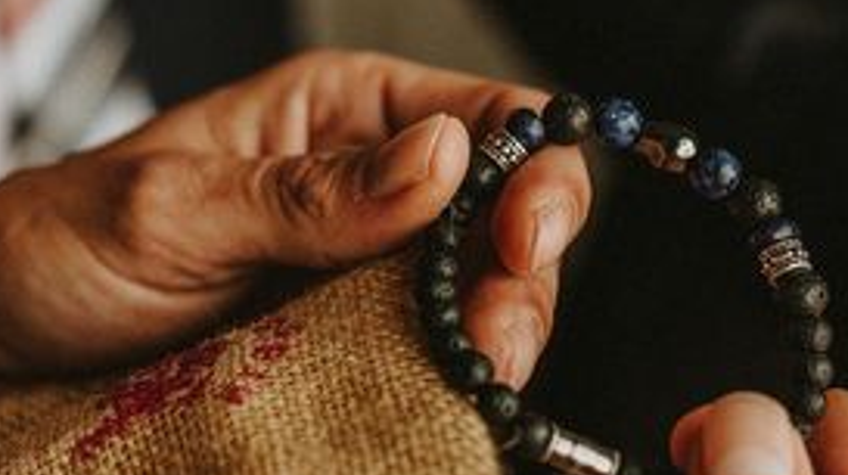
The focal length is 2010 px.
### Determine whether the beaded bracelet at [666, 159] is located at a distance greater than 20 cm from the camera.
yes

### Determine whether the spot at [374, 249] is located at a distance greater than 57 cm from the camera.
no

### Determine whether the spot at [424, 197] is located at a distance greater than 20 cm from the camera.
yes

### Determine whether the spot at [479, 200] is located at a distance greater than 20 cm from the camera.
yes

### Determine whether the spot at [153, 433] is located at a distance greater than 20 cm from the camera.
yes

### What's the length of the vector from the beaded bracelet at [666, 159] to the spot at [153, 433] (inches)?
~4.0 in

